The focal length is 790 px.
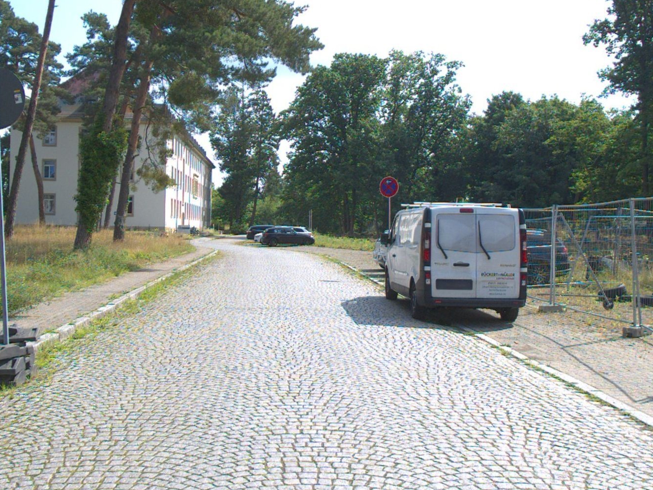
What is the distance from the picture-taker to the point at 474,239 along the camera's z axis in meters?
13.5

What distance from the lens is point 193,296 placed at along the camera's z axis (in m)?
16.1

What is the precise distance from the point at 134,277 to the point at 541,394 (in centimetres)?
1496

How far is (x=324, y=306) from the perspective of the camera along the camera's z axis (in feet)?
47.7

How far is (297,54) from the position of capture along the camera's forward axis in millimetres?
28429

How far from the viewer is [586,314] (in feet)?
47.6

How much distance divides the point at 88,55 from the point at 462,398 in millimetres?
75078

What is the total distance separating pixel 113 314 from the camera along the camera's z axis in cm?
1358

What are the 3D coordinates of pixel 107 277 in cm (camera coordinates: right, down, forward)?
(-558, 79, 2008)

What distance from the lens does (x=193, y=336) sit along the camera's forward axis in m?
10.5

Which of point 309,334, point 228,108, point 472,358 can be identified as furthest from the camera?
point 228,108

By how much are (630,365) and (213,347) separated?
4869 mm

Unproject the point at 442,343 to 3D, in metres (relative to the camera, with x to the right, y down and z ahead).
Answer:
(1.53, 1.23, 10.57)

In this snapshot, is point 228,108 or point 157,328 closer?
point 157,328

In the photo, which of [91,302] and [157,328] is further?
[91,302]

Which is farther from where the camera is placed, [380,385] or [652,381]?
[652,381]

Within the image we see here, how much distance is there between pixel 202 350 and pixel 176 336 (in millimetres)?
1119

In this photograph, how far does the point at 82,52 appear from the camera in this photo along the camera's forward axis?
247 ft

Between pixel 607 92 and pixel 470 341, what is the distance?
215ft

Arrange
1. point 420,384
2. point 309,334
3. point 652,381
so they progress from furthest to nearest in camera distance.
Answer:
point 309,334 → point 652,381 → point 420,384

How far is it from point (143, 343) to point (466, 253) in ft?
19.9

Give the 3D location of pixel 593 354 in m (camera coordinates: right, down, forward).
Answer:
(3.33, 1.31, 10.07)

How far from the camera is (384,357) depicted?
8.97m
